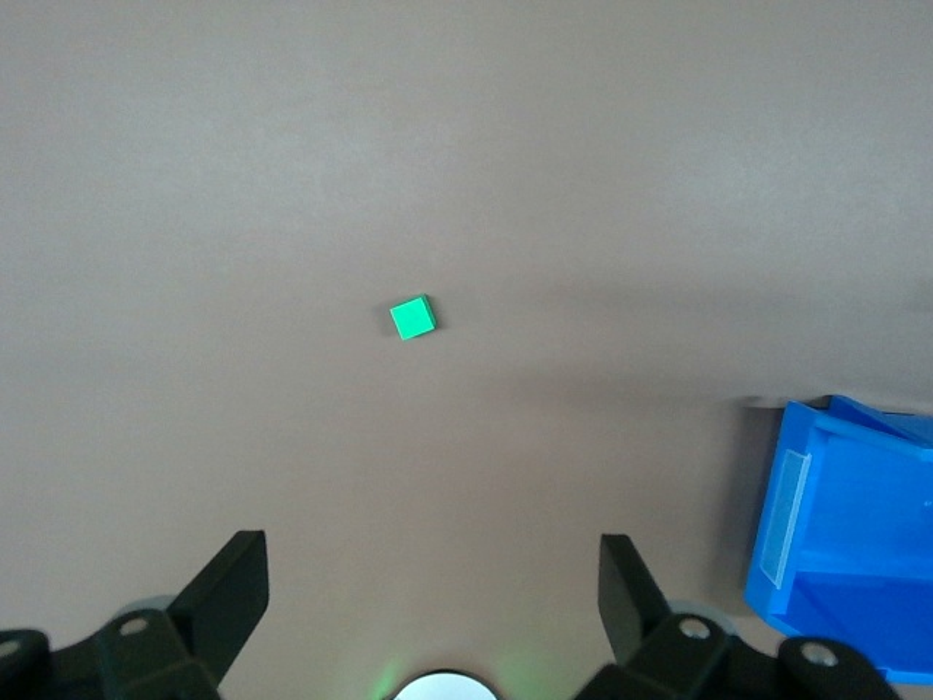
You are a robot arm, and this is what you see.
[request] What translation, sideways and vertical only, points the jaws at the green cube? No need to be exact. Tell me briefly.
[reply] 49 millimeters left and 65 millimeters up, roughly.
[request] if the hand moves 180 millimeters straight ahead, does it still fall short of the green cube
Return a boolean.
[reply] true
